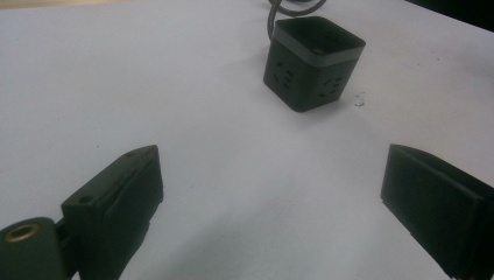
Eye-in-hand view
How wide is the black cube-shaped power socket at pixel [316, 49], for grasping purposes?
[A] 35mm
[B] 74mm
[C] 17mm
B
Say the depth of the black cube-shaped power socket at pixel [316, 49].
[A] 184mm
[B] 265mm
A
